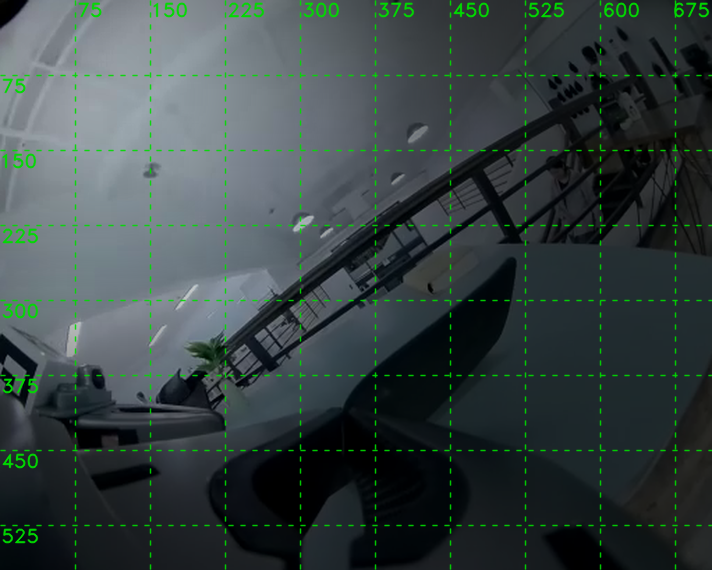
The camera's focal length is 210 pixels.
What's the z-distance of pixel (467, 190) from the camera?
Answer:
5.50 m.
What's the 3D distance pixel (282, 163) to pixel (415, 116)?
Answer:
3.65 m.
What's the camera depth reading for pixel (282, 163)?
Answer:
3.75 m.
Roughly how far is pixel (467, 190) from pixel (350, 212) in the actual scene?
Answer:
3.56 m.
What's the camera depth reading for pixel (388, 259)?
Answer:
8.06 m.
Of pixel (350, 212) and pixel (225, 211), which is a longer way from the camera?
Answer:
Pixel (350, 212).
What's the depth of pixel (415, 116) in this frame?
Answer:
4.60 m.
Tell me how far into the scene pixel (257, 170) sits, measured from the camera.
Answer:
3.44 m.
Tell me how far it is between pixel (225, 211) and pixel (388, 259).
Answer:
5.85 m.
